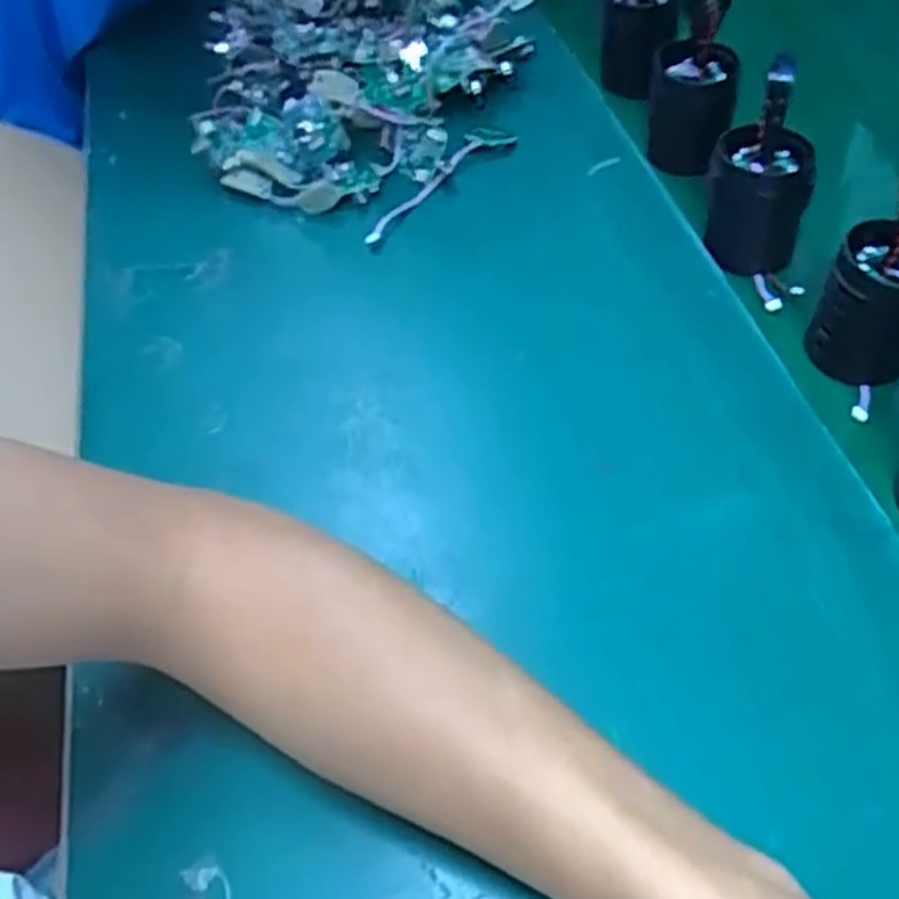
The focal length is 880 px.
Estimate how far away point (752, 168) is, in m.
0.459
